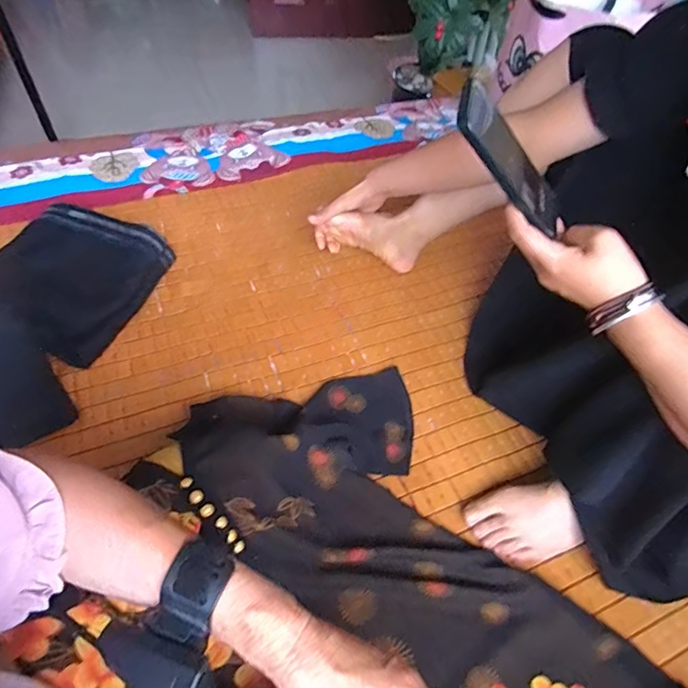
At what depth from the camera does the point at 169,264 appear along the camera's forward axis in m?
0.886

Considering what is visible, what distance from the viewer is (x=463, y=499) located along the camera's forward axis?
660 millimetres

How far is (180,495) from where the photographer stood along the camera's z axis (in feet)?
1.612

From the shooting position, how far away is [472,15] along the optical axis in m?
1.795

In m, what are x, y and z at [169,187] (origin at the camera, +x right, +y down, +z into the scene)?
(-0.367, -0.330, 1.034)

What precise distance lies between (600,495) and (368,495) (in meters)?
0.271

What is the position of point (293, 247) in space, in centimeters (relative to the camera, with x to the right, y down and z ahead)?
(-9.9, -18.7, 95.3)

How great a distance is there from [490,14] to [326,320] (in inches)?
64.26

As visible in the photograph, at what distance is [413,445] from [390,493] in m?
0.085

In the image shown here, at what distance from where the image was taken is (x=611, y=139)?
61.2cm

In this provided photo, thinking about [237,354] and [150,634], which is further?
[237,354]

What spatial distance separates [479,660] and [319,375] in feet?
1.383

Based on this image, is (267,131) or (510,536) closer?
(510,536)

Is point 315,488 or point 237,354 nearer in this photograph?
point 315,488

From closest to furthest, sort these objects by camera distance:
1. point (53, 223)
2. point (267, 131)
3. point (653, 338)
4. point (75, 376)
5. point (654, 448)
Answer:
point (653, 338)
point (654, 448)
point (75, 376)
point (53, 223)
point (267, 131)

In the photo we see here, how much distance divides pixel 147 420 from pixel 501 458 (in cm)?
50.9

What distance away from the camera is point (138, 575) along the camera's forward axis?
31.0 centimetres

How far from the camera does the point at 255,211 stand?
1.011 m

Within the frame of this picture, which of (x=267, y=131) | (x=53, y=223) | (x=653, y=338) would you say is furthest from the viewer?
(x=267, y=131)

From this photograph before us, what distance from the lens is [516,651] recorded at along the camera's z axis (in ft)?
1.807

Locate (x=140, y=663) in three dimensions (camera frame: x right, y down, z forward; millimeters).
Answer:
(-124, 194, 299)

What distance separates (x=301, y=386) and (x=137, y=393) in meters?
0.241

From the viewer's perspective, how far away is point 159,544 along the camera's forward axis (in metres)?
0.312
